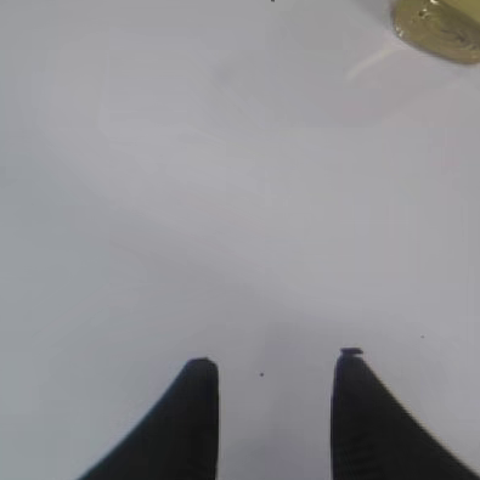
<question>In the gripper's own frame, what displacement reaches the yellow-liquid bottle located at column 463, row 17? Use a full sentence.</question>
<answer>In the tool frame, the offset from the fingertips to the yellow-liquid bottle located at column 463, row 17 is 8.5cm right, 7.1cm up and 18.8cm forward.</answer>
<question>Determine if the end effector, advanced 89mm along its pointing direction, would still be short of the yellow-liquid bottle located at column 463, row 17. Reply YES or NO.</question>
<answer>YES</answer>
